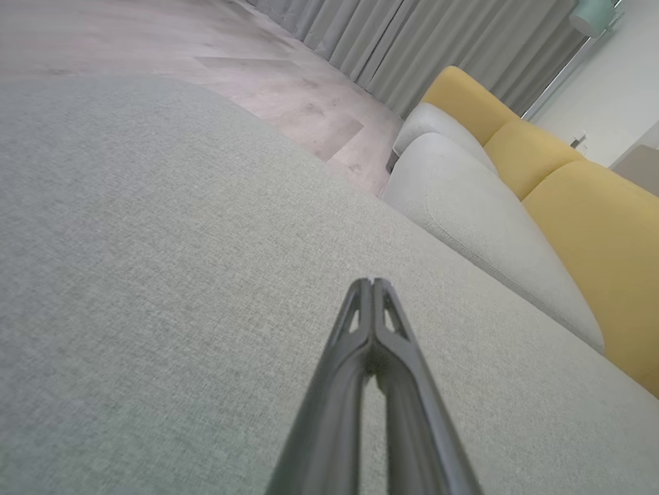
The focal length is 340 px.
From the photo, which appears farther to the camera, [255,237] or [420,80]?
[420,80]

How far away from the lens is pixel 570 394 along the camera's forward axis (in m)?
0.297

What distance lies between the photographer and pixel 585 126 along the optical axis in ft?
6.563

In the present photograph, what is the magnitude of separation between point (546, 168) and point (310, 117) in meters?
1.215

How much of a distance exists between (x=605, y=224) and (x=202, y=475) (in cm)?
125.2

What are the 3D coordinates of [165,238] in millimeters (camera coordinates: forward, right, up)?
(208, -96, 5)

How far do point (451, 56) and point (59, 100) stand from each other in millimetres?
3614

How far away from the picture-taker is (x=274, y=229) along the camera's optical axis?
26.2 cm

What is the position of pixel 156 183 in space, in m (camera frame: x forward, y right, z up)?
(0.241, -0.116, 0.043)

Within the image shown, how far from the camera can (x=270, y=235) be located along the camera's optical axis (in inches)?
10.02

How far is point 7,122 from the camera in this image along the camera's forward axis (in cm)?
22.7

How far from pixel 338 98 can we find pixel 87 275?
8.330 ft

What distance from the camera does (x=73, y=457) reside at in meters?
0.122

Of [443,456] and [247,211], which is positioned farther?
[247,211]

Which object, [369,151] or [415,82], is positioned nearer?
[369,151]

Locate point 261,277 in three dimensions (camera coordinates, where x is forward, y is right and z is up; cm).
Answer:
(22.0, -4.3, -1.9)

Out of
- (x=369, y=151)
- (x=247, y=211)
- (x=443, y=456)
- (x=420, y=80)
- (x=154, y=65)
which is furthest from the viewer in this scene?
(x=420, y=80)

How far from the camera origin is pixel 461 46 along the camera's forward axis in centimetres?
308.0

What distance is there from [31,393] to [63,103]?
230mm

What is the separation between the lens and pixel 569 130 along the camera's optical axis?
7.111 feet

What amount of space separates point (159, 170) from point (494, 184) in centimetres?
117.7

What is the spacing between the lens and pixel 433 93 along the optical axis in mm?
2633

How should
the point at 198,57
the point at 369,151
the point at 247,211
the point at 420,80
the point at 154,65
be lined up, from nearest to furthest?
the point at 247,211, the point at 154,65, the point at 198,57, the point at 369,151, the point at 420,80
